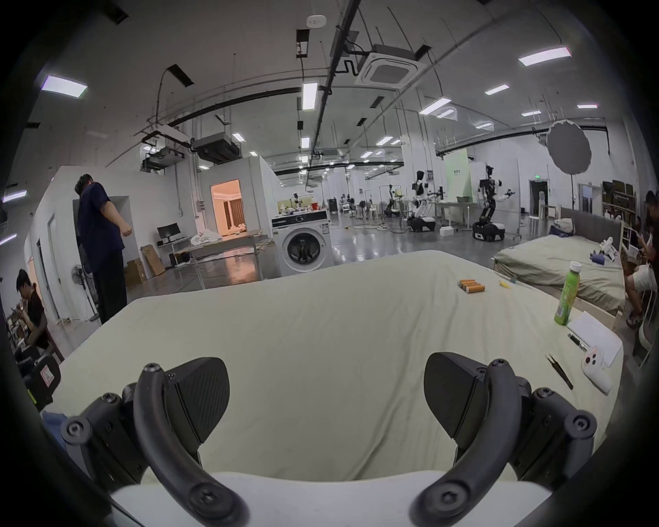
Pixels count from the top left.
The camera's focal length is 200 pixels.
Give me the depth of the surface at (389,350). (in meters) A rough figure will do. 0.4
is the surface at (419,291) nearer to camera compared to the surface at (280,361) No
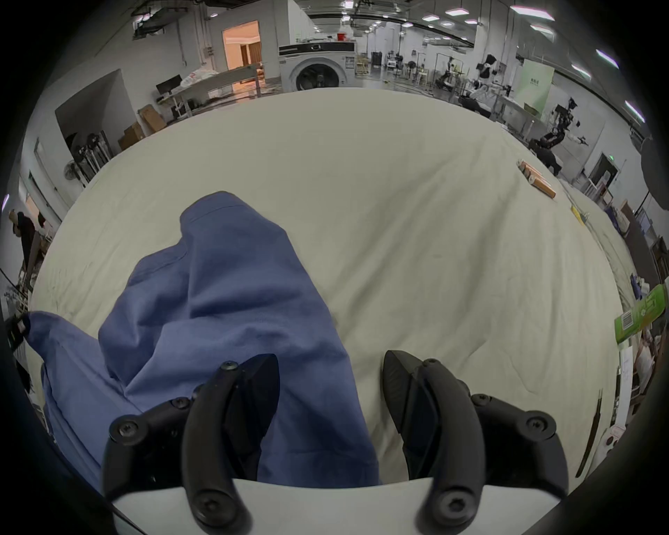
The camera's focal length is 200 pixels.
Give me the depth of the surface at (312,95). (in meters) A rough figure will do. 0.4
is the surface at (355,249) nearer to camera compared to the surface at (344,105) Yes
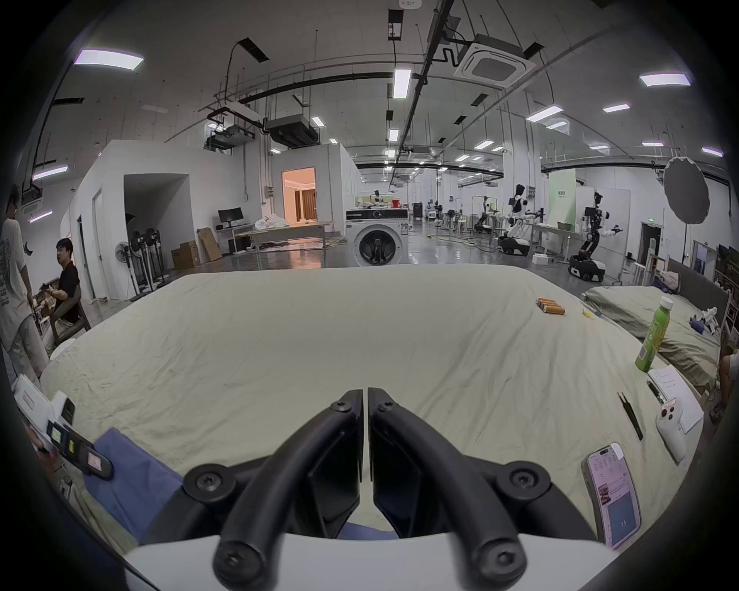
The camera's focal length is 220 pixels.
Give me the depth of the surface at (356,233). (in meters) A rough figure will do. 2.0
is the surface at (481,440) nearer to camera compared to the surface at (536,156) Yes
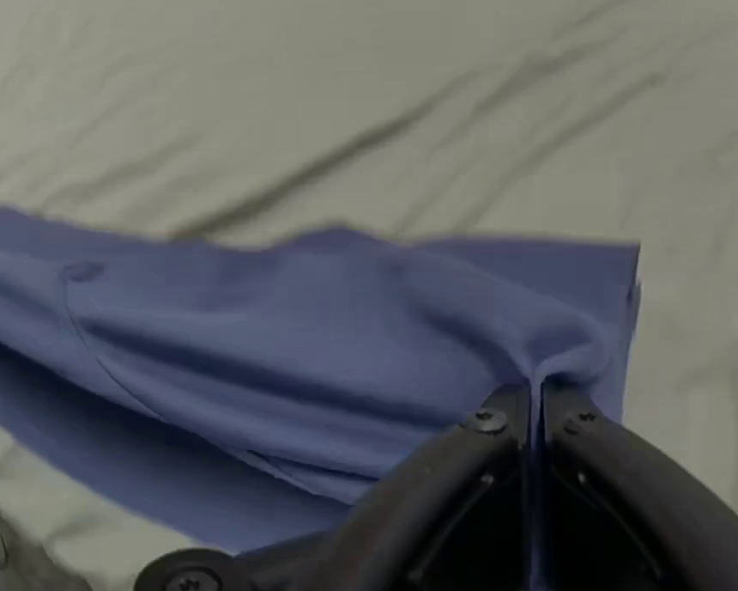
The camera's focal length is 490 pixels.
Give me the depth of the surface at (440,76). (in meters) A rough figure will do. 0.3
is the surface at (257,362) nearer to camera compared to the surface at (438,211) Yes
